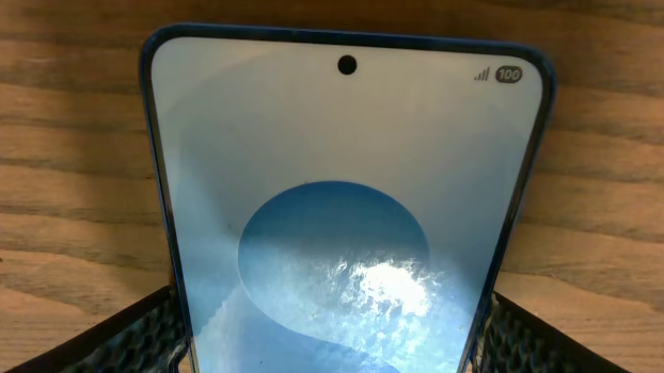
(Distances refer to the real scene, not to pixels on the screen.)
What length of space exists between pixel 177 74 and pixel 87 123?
29 mm

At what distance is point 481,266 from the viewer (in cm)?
7.9

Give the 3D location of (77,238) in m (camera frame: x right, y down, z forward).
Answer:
(-0.064, 0.013, 0.087)

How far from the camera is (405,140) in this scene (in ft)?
0.216

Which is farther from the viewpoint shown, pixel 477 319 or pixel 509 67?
pixel 477 319

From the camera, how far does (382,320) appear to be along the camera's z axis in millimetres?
85

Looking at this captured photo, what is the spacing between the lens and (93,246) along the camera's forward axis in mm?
88

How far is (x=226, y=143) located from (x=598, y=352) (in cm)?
12.1

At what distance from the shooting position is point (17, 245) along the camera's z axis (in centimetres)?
8.8

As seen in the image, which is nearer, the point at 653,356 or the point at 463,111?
the point at 463,111

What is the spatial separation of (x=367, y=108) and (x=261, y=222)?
0.032 meters

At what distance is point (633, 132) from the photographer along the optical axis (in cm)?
7.4

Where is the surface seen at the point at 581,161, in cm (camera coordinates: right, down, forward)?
(5.6, -0.6, 7.7)

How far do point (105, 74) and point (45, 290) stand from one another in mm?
66

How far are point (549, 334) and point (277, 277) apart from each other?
59mm

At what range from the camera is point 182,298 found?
0.277 ft

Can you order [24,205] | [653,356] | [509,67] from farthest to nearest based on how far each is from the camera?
[653,356] → [24,205] → [509,67]

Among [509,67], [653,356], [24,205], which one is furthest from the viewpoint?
[653,356]

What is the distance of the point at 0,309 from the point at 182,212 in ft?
0.238

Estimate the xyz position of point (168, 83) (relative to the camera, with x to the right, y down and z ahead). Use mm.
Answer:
(-30, -19, 62)

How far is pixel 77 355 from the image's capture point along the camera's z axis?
61mm

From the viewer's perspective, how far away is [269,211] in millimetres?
72

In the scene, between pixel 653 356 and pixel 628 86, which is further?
pixel 653 356
